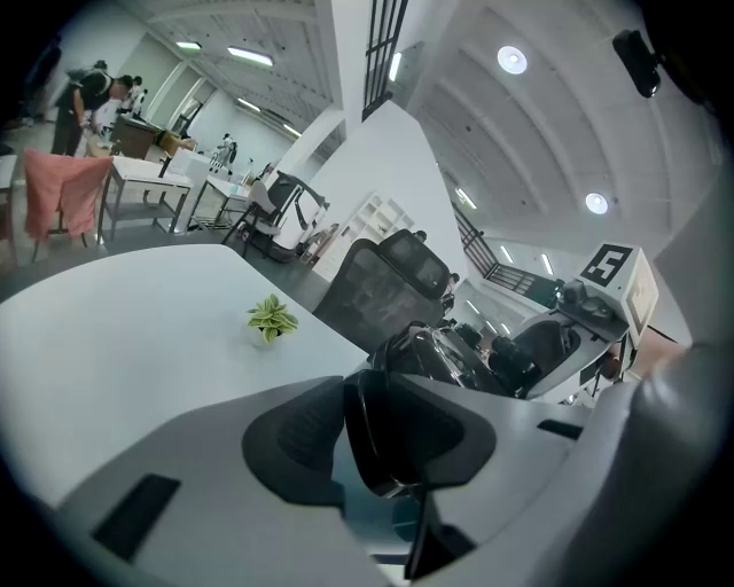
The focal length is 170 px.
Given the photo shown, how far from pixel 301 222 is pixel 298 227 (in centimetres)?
6.9

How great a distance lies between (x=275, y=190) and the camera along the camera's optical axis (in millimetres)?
1915

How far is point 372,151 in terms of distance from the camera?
2.915m

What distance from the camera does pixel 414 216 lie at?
3.305 metres

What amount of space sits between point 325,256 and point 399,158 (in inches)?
96.65

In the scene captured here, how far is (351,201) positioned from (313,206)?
1.248 m

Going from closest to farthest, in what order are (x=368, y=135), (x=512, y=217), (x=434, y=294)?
(x=434, y=294)
(x=368, y=135)
(x=512, y=217)

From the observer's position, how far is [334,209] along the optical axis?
10.500ft

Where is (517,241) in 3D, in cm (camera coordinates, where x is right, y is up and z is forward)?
(633.6, 195.1, 567.1)

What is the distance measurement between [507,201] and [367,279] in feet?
23.763

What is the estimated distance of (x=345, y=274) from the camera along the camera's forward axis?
0.734 metres

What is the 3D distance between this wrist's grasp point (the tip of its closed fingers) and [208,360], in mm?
250

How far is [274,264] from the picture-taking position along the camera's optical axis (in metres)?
2.220

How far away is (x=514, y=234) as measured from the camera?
18.370 feet

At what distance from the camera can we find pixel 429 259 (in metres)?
0.737

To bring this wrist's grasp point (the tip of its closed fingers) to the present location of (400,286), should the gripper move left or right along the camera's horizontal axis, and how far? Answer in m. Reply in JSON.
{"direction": "right", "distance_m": 0.153}

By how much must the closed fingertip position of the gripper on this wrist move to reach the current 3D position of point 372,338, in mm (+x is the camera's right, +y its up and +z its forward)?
(28, -174, 657)

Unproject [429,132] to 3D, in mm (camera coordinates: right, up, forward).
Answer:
(2405, 5756, 4889)

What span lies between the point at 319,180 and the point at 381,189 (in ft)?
4.046

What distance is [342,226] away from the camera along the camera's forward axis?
326.4 centimetres

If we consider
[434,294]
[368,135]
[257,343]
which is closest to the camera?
[257,343]

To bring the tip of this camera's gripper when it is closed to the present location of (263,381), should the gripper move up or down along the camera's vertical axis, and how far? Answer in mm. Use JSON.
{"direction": "down", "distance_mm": 91}

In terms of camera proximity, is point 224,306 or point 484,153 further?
point 484,153

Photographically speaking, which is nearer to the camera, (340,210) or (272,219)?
(272,219)

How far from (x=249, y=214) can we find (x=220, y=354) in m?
1.944

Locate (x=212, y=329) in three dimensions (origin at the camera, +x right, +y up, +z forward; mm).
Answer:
(-252, -69, 232)

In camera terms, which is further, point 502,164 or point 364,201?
point 502,164
